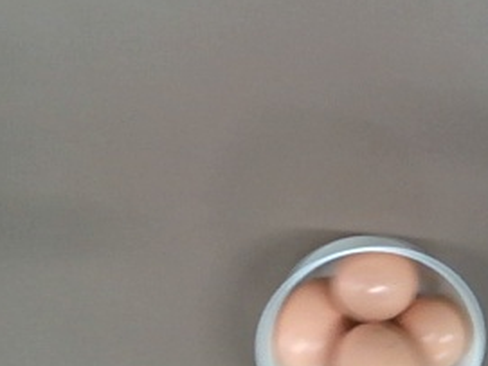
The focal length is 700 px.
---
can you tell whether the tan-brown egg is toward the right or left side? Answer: right
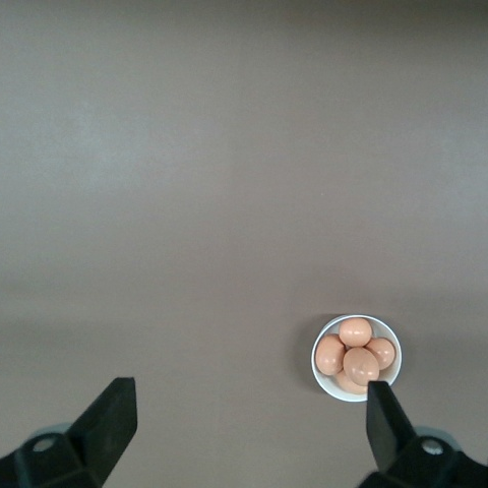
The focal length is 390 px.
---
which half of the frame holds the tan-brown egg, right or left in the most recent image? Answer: right
